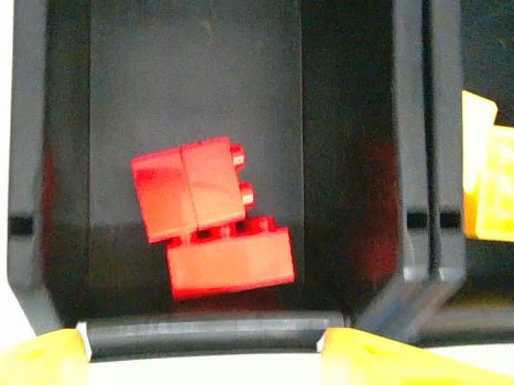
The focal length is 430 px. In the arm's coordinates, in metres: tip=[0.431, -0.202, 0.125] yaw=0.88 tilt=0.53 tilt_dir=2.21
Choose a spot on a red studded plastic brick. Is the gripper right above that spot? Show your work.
Red studded plastic brick: at (226, 257)
Where the gripper would land: (177, 296)
Gap right in the image ≈ 0.019 m
Gap up in the image ≈ 0.013 m
Image right, in the arm's axes = (cos(yaw), sin(yaw)) = (cos(0.88), sin(0.88)) = (0.637, 0.771)
Image up, in the arm's axes = (-sin(yaw), cos(yaw)) = (-0.771, 0.637)
Move = gap right × image right + gap up × image up = 0.019 × (0.637, 0.771) + 0.013 × (-0.771, 0.637) = (0.002, 0.023) m
New position = tip + move = (0.431, -0.202) + (0.002, 0.023) = (0.433, -0.179) m
Length of the move = √(0.002² + 0.023²) = 0.023 m
Lined up (within 0.02 m)? 0.023 ≥ 0.02, so no
